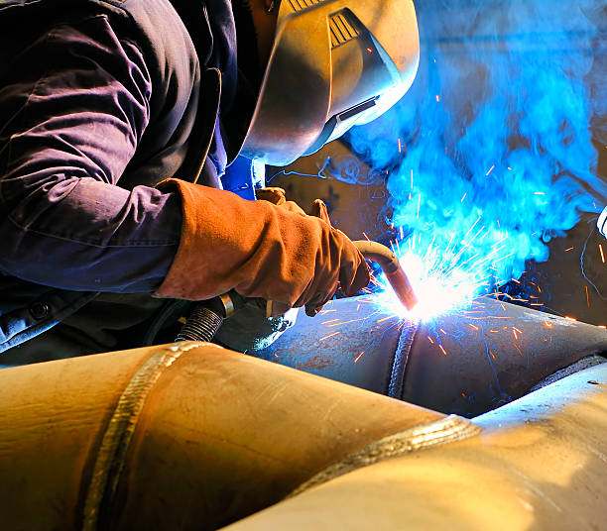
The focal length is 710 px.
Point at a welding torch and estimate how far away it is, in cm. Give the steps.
Position in the image: (234, 301)
Endpoints: (179, 333), (401, 267)
Span in pixels = √((401 − 179)² + (333 − 267)²) = 232 px
Actual span ≈ 35.6 cm
Distance from the camera = focal length × actual span / span in pixels = 710 × 35.6 / 232 = 108.9 cm
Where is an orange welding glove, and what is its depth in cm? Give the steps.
Position in the image: (257, 251)
Endpoints: (182, 237), (368, 272)
Span in pixels = √((368 − 182)² + (272 − 237)²) = 189 px
Actual span ≈ 26.0 cm
Distance from the camera = focal length × actual span / span in pixels = 710 × 26.0 / 189 = 97.7 cm
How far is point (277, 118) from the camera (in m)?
1.241
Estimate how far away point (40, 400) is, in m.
0.694
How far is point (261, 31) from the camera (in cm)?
120.8
